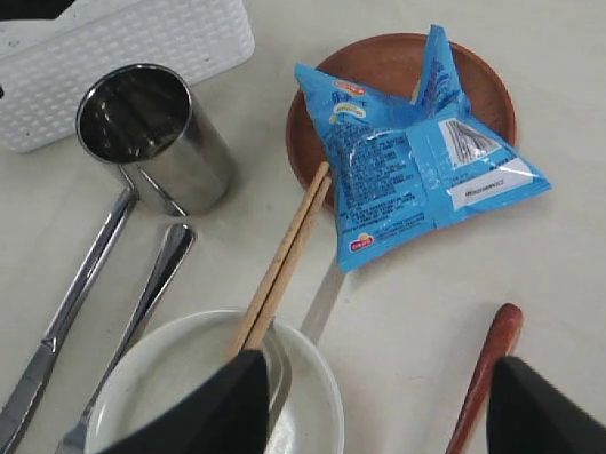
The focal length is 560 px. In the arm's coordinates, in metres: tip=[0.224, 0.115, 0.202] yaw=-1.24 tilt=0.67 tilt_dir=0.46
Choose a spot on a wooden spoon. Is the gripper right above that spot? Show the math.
Wooden spoon: pixel (469, 400)
Spot straight below the gripper: (397, 423)
Offset right in the image ≈ 0.041 m
Offset up in the image ≈ 0.012 m
Image right, in the arm's axes = (cos(yaw), sin(yaw)) = (cos(-1.24), sin(-1.24)) = (0.325, -0.946)
Image up, in the arm's axes = (-sin(yaw), cos(yaw)) = (0.946, 0.325)
Move = offset right * image right + offset up * image up = 0.041 * (0.325, -0.946) + 0.012 * (0.946, 0.325) = (0.025, -0.035) m
Target = tip + move = (0.224, 0.115) + (0.025, -0.035) = (0.249, 0.080) m
Length of the move = sqrt(0.025^2 + (-0.035)^2) = 0.043 m
Lined up (within 0.02 m)? 0.043 >= 0.02, so no
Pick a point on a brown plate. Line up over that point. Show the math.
Brown plate: pixel (480, 93)
Spot straight below the gripper: (397, 423)
Offset right in the image ≈ 0.056 m
Offset up in the image ≈ 0.213 m
Image right, in the arm's axes = (cos(yaw), sin(yaw)) = (cos(-1.24), sin(-1.24)) = (0.325, -0.946)
Image up, in the arm's axes = (-sin(yaw), cos(yaw)) = (0.946, 0.325)
Move = offset right * image right + offset up * image up = 0.056 * (0.325, -0.946) + 0.213 * (0.946, 0.325) = (0.220, 0.016) m
Target = tip + move = (0.224, 0.115) + (0.220, 0.016) = (0.444, 0.131) m
Length of the move = sqrt(0.220^2 + 0.016^2) = 0.221 m
Already lined up (within 0.02 m)? 0.221 >= 0.02, so no
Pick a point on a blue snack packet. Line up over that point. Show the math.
Blue snack packet: pixel (400, 160)
Spot straight below the gripper: (397, 423)
Offset right in the image ≈ 0.003 m
Offset up in the image ≈ 0.138 m
Image right, in the arm's axes = (cos(yaw), sin(yaw)) = (cos(-1.24), sin(-1.24)) = (0.325, -0.946)
Image up, in the arm's axes = (-sin(yaw), cos(yaw)) = (0.946, 0.325)
Move = offset right * image right + offset up * image up = 0.003 * (0.325, -0.946) + 0.138 * (0.946, 0.325) = (0.132, 0.042) m
Target = tip + move = (0.224, 0.115) + (0.132, 0.042) = (0.356, 0.157) m
Length of the move = sqrt(0.132^2 + 0.042^2) = 0.139 m
Already lined up (within 0.02 m)? 0.139 >= 0.02, so no
